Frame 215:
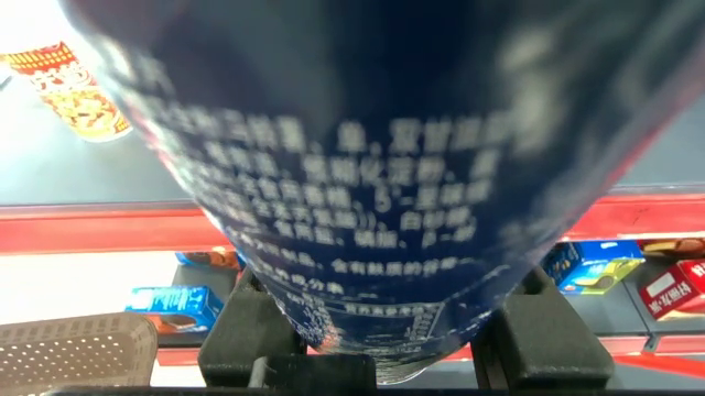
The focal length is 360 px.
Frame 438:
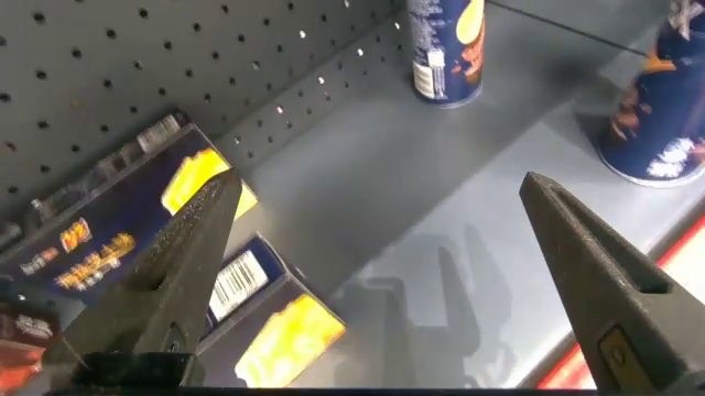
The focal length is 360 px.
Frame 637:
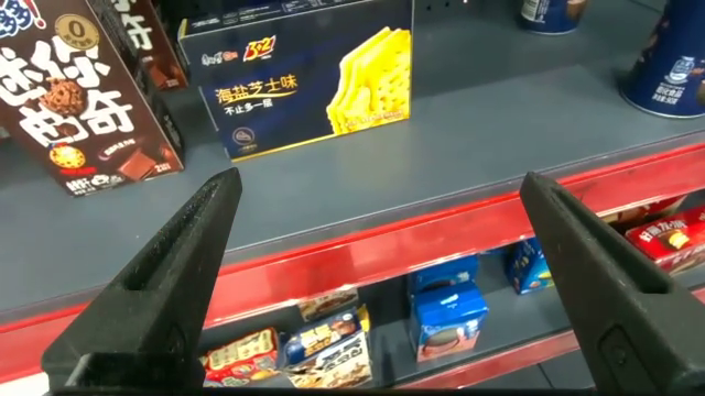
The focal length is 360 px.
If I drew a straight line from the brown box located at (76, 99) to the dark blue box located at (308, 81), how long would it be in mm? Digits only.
153
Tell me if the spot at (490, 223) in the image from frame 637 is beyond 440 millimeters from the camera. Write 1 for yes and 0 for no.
0
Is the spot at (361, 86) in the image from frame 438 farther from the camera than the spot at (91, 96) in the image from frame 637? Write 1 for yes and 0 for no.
1
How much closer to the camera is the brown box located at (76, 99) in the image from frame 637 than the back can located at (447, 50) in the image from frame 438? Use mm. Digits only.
72
